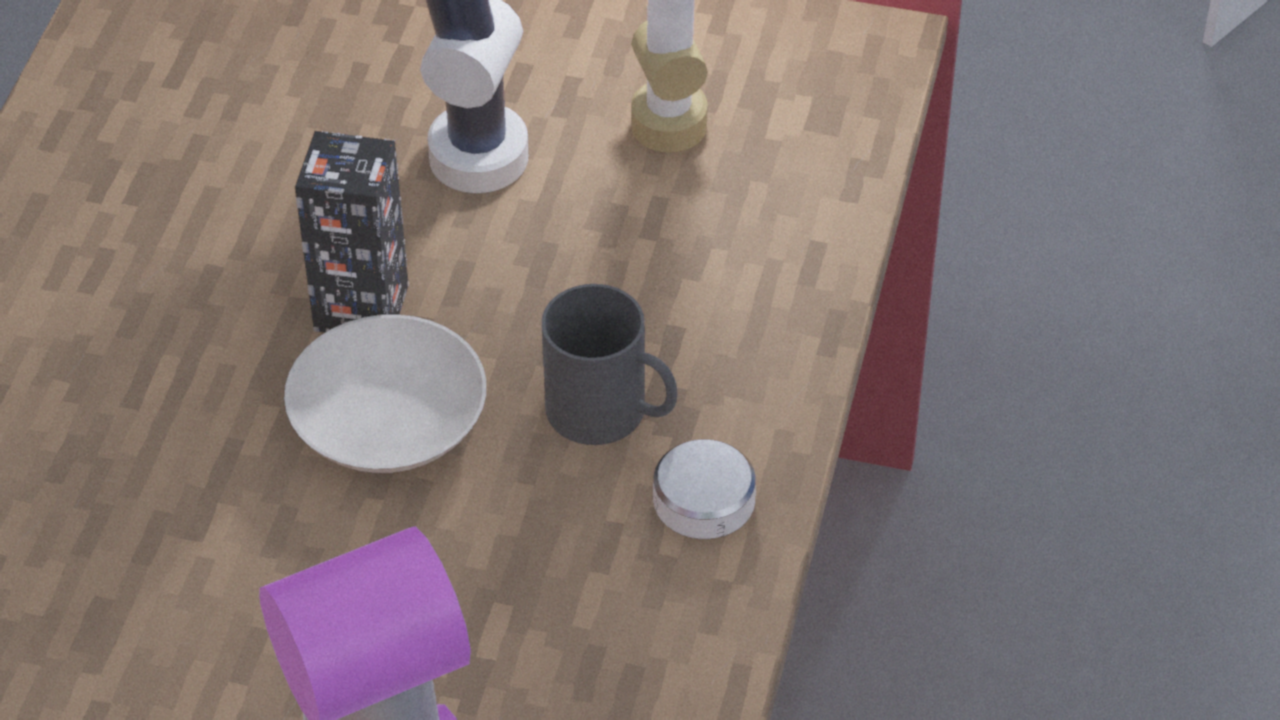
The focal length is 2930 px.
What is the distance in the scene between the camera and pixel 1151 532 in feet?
10.857

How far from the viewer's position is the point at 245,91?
2.776 m

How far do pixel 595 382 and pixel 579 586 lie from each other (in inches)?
6.72

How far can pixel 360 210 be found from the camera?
244.6 centimetres

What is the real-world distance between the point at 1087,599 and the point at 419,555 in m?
1.668

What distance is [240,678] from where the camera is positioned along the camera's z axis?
2.335m

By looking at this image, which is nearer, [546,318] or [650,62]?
[546,318]

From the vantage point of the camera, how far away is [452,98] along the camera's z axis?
260.7 centimetres

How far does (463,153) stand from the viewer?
105.17 inches

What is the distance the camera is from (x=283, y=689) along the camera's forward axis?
2.327 metres

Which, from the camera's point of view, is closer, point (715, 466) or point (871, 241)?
point (715, 466)

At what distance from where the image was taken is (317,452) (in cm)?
244.3

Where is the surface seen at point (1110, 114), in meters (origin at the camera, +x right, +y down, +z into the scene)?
(0.603, -0.315, 3.752)

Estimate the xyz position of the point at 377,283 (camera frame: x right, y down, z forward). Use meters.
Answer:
(-0.225, -0.066, 2.512)

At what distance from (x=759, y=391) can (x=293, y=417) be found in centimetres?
40.1

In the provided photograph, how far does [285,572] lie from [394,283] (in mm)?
292

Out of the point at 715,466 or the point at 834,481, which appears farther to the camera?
the point at 834,481

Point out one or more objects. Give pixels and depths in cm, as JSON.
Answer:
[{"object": "mug", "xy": [605, 382], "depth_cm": 243.0}, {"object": "can", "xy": [704, 489], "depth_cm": 241.4}]
